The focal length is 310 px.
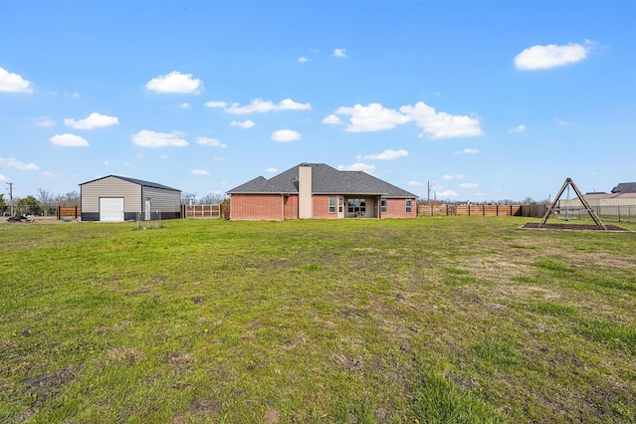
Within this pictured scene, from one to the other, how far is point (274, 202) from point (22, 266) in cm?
2192

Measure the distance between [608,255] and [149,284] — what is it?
12.1m

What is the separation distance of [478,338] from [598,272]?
17.6 ft

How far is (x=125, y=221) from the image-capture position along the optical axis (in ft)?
99.2

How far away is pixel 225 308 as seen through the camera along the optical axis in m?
4.66

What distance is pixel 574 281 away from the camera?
6.11m

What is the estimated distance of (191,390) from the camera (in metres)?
2.65

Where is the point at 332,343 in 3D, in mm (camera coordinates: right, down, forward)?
(172, 1511, 3512)

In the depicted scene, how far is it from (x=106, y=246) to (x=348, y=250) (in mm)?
8191

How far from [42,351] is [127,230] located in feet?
56.1

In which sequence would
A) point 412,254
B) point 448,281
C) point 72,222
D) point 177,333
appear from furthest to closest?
point 72,222
point 412,254
point 448,281
point 177,333

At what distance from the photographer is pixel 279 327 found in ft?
12.9

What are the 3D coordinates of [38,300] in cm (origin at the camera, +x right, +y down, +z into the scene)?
(-457, 144, 501)

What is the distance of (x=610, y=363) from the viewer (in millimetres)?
3084

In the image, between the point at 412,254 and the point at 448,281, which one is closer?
the point at 448,281

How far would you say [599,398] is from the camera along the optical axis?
2.57 meters

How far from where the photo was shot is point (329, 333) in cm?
377

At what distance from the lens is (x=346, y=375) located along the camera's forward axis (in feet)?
9.49

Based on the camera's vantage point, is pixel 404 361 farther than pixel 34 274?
No

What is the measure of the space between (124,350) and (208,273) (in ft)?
11.8

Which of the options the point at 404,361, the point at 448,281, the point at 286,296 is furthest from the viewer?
the point at 448,281

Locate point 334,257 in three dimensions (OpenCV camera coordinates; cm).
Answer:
(50, 133, 896)

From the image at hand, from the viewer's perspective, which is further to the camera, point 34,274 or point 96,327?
point 34,274
